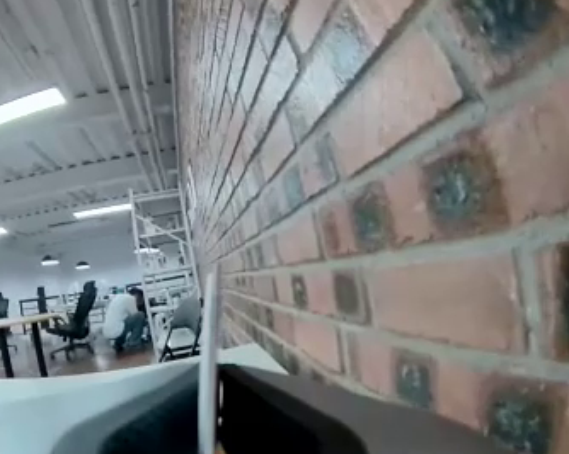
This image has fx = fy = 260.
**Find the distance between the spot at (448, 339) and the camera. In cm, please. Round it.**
~14 centimetres

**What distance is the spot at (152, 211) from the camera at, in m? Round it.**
~2.87 metres

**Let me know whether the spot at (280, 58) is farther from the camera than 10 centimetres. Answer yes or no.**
yes

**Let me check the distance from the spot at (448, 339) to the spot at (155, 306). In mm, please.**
~2820 millimetres

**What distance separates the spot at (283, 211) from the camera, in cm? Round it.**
~34 centimetres

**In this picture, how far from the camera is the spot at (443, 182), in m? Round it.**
~0.13 metres

